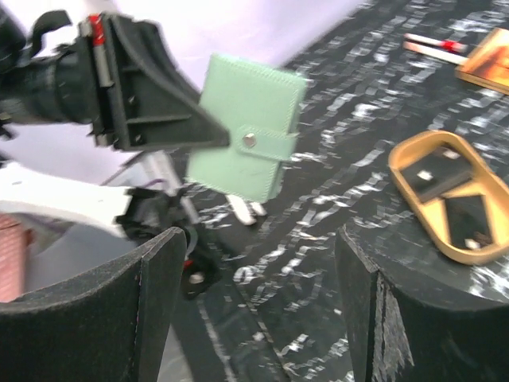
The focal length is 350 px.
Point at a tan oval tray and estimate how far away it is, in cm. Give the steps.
Pixel: (508, 216)
Edge pixels: (410, 138), (503, 253)
Apparent span = sqrt((503 - 410)^2 + (253 - 138)^2) = 148 px
Physical span ≈ 19.5 cm
Distance from the camera = focal length * physical span / apparent span = 350 * 19.5 / 148 = 46.1 cm
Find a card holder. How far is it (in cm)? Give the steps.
Pixel: (254, 93)
Edge pixels: (229, 193), (263, 65)
Apparent span = sqrt((263 - 229)^2 + (193 - 65)^2) = 132 px
Physical span ≈ 10.5 cm
Distance from the camera = focal length * physical span / apparent span = 350 * 10.5 / 132 = 27.8 cm
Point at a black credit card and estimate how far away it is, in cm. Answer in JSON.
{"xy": [464, 208], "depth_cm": 46.0}
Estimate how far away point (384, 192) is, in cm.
52.4
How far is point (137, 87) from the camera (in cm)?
26.3
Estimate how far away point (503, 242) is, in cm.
42.1
